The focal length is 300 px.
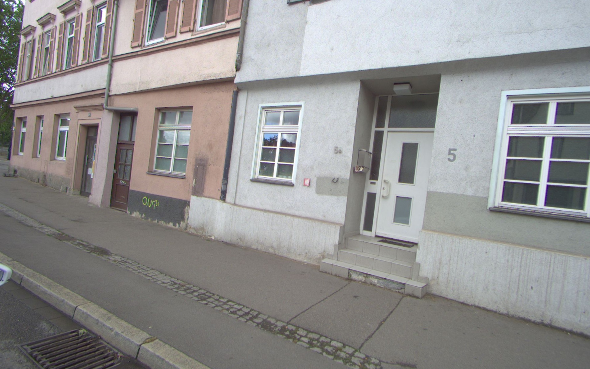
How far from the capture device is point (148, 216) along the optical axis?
856cm

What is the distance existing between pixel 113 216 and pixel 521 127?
9.51 meters

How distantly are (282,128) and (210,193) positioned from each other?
96.2 inches

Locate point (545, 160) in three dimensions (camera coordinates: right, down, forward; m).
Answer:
(3.47, -0.44, 4.23)

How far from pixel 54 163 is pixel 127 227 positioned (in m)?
7.72

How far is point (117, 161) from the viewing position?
9.99 metres

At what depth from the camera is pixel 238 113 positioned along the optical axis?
7142mm

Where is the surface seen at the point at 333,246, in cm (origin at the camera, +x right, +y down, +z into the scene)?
(68, 93, 553)

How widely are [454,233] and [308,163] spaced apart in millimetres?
2861

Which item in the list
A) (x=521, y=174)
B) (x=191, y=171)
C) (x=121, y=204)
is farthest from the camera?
(x=121, y=204)

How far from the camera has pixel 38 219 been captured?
7.10 metres

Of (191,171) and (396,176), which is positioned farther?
(191,171)

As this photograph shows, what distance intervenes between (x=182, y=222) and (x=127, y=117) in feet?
14.5

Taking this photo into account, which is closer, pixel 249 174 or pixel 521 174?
pixel 521 174

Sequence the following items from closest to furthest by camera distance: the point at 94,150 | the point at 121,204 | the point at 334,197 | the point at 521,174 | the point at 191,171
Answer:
the point at 521,174, the point at 334,197, the point at 191,171, the point at 121,204, the point at 94,150

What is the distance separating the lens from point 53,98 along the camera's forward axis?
40.7ft

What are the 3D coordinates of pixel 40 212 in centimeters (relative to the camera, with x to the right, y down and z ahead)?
(-658, 49, 778)

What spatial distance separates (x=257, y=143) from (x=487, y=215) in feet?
15.2

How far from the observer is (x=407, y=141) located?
6.02m

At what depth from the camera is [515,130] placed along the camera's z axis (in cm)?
440

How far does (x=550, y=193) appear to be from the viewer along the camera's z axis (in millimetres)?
4198

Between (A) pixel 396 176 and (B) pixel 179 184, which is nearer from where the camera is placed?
(A) pixel 396 176

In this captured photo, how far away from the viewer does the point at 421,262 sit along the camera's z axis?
4.74 meters
